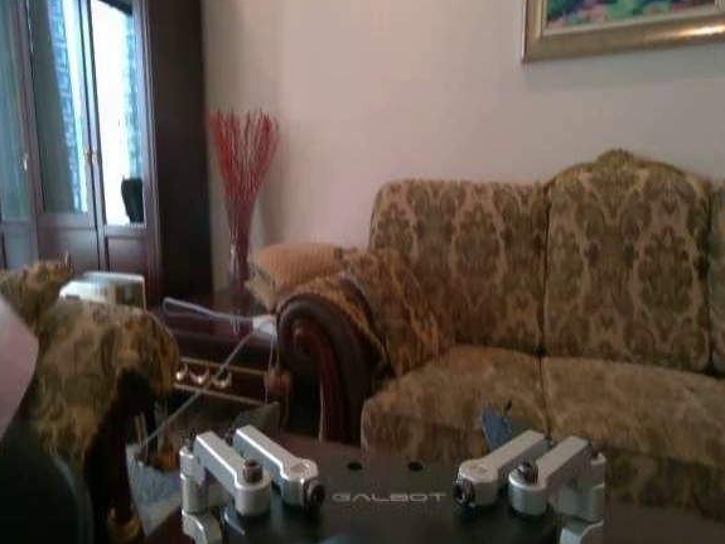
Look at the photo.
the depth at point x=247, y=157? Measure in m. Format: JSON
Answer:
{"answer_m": 2.254}
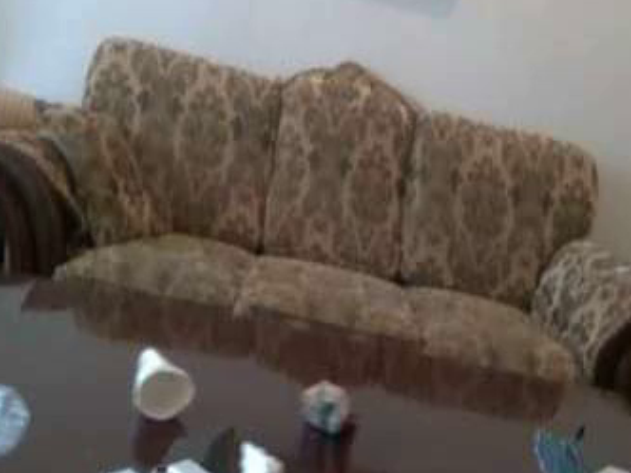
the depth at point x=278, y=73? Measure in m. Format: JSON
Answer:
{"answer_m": 2.678}
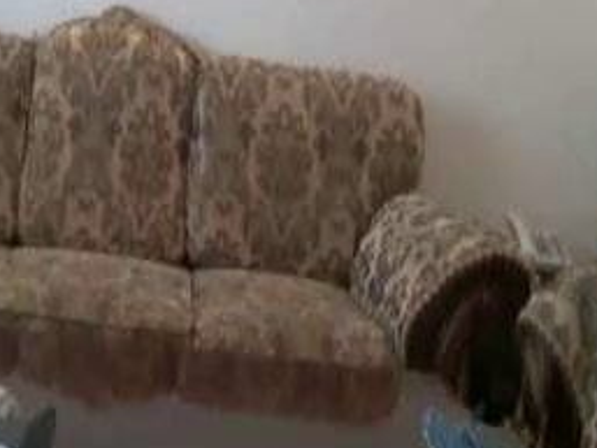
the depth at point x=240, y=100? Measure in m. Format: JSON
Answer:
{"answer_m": 2.425}
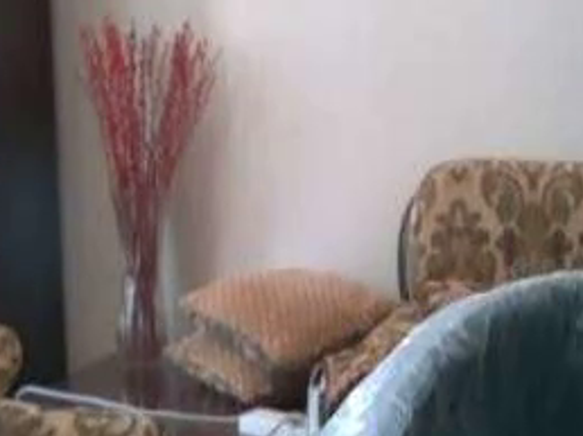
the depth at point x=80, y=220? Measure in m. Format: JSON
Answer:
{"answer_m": 2.395}
